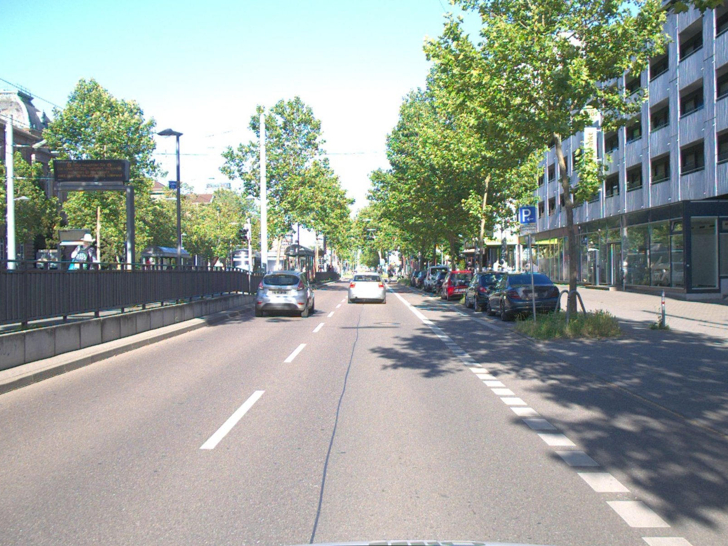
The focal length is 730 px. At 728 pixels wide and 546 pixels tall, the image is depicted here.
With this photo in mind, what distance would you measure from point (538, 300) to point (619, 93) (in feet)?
21.3

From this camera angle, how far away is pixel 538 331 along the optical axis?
1685 centimetres

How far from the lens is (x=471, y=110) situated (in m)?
18.5

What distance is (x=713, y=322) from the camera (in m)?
20.4

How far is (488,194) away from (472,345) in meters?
24.3

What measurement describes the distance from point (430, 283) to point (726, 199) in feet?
79.8

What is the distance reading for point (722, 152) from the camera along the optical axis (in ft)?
116

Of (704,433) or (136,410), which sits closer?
(704,433)

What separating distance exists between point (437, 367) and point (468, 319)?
38.4 ft

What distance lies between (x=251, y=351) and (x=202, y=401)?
5274 millimetres

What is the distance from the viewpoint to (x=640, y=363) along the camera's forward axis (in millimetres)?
11791

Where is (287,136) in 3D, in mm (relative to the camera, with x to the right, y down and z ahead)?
(-5075, -8697, 49268)

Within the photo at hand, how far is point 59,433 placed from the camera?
22.1 feet

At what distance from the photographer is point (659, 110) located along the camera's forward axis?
141 feet

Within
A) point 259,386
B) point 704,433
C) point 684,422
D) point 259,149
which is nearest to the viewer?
point 704,433

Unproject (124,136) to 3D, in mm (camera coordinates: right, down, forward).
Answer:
(-14389, -7811, 44612)

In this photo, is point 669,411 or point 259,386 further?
point 259,386

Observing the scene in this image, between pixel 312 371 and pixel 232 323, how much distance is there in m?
9.73

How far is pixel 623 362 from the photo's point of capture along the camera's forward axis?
1198 cm

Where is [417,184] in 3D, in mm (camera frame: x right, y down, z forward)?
(2930, -4624, 40170)

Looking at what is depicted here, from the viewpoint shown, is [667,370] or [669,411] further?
[667,370]

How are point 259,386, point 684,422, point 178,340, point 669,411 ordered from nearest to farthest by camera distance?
point 684,422 < point 669,411 < point 259,386 < point 178,340

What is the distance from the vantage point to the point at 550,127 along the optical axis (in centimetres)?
1629
